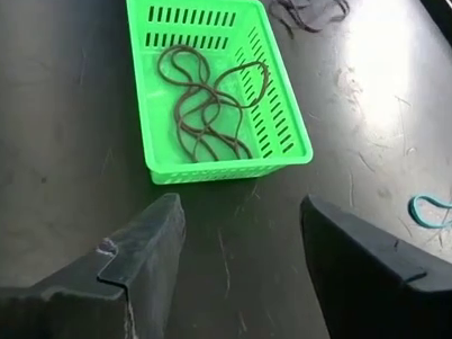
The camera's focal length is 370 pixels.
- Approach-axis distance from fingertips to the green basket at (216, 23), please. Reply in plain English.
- Counting only the direction the gripper points, the green basket is ahead of the jaw tips by 23.9 cm.
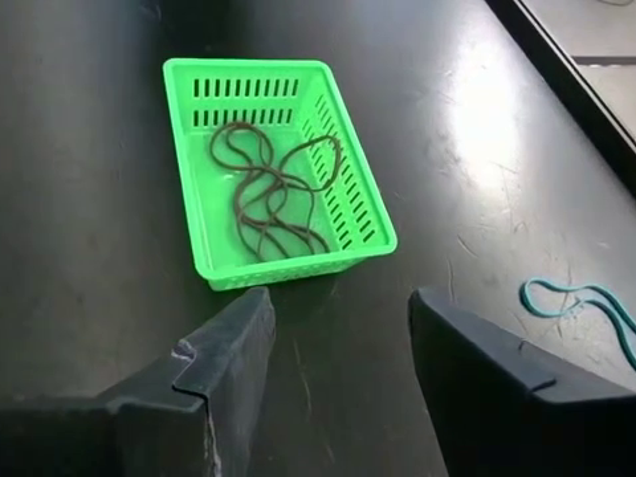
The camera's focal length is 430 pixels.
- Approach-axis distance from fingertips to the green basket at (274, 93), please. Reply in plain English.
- Counting only the direction the gripper points, the green basket is ahead of the jaw tips by 23.4 cm.
